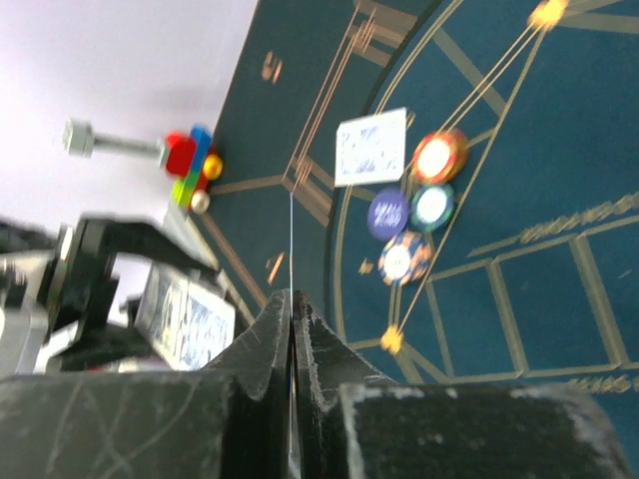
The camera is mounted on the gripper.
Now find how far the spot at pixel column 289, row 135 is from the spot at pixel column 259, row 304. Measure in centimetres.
23.0 centimetres
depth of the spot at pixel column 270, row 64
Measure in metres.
0.600 metres
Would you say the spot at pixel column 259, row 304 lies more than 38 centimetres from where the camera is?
Yes
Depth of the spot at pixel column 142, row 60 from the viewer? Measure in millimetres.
637 millimetres
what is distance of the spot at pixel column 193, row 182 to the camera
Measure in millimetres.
680 millimetres
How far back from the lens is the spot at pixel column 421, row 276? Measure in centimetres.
39.8 centimetres
